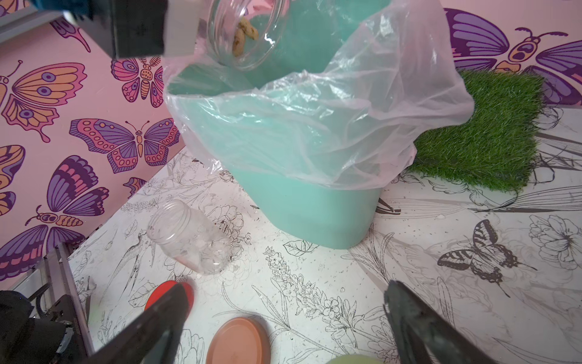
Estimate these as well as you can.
distance from the flat brown lid near (239,342) to the spot at (339,119) is roughly 28.9 centimeters
Along the camera's viewing axis, the flat brown lid near (239,342) is 26.7 centimeters out.
The camera sees the spot at (339,119) at a depth of 11.9 centimeters.
Judging by eye, the spot at (426,220) is 30.1 centimeters from the camera.
The distance from the camera to the spot at (286,200) is 23.9 centimeters.
The spot at (393,172) appears at a camera distance of 19.5 centimeters.
The distance between the lens and the spot at (454,155) is 31.4 centimeters.
From the viewpoint of this photo, the spot at (292,217) is 28.1 centimeters away.
